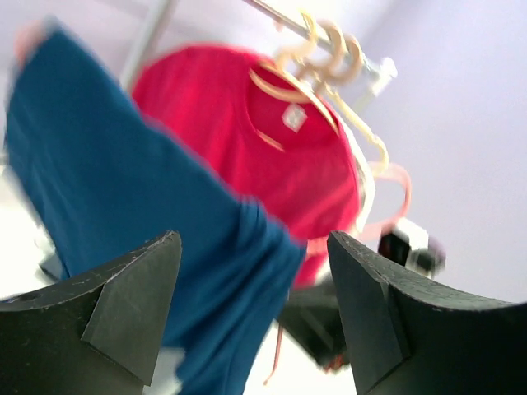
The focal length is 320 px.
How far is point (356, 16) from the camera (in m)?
0.770
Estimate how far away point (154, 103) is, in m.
0.546
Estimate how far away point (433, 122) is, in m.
0.723
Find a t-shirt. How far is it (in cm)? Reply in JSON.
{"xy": [198, 88], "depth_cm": 50.8}
